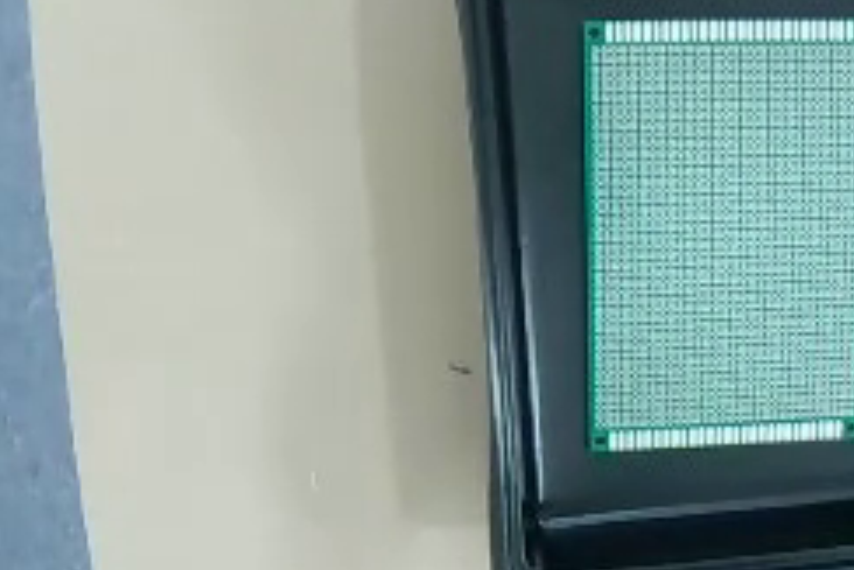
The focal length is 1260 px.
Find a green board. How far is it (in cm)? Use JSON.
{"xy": [726, 127], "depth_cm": 32.9}
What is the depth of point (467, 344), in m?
0.347
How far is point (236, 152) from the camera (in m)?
0.332
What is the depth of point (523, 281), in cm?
32.3
